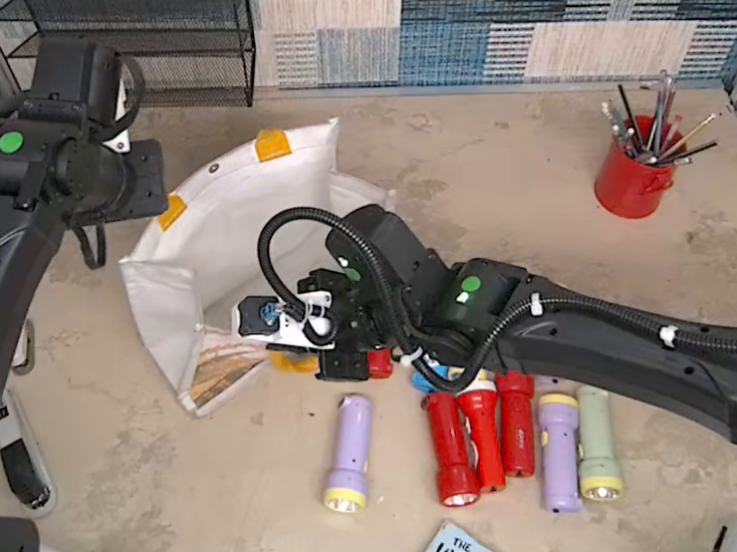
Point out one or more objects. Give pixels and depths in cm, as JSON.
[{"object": "purple flashlight", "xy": [560, 425], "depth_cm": 85.8}, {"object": "red pencil cup", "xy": [634, 176], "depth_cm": 101.0}, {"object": "purple flashlight lone", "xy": [353, 412], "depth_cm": 87.7}]
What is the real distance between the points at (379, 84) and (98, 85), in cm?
73.6
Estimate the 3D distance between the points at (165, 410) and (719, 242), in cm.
76.5
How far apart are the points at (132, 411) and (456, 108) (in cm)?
65.9
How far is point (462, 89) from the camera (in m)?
1.273
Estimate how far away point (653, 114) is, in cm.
103.5
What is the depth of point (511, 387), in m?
0.887
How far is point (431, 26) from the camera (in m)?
1.182
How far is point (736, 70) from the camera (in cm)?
123.9
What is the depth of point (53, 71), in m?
0.555
